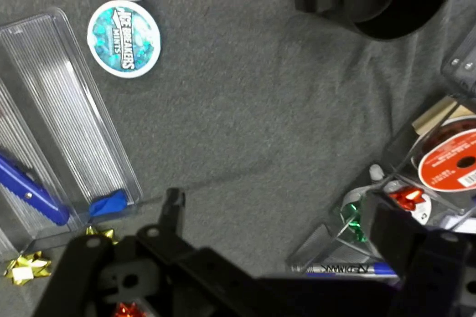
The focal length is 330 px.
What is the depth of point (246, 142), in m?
0.437
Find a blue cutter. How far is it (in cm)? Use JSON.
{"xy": [20, 179], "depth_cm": 43.0}
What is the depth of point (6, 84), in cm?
39.6
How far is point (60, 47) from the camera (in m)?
0.378
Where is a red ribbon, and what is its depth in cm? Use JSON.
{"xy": [465, 160], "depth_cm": 39.2}
